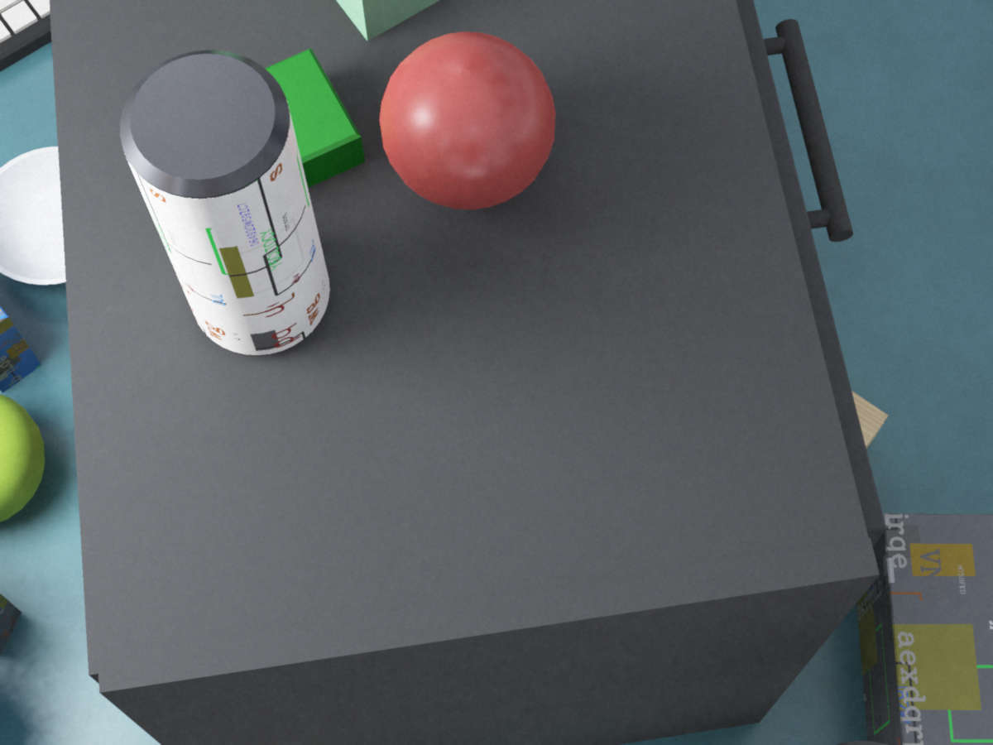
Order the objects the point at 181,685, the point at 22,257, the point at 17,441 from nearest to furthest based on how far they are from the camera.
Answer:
the point at 181,685, the point at 17,441, the point at 22,257

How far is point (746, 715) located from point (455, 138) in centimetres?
38.7

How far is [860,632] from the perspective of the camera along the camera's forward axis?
2.889 ft

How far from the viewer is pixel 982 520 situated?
82.6 centimetres

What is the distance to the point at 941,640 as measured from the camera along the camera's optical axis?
0.803 m

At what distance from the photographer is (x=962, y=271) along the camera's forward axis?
3.167 feet

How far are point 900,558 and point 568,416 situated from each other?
282 millimetres

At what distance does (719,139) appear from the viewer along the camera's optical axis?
0.656m

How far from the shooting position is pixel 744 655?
688 mm

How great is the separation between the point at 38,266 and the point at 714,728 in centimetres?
46.9

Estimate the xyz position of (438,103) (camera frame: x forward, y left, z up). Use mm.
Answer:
(590, 21, 97)

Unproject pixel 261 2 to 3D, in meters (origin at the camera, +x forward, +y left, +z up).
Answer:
(0.682, 0.098, 0.154)

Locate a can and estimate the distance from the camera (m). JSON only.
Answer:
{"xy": [229, 198], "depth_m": 0.504}

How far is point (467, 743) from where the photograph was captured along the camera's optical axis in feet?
2.585

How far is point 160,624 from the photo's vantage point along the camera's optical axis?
0.583m

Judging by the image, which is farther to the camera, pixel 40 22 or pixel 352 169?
pixel 40 22

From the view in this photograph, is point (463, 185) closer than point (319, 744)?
Yes

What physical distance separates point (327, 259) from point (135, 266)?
0.075 metres
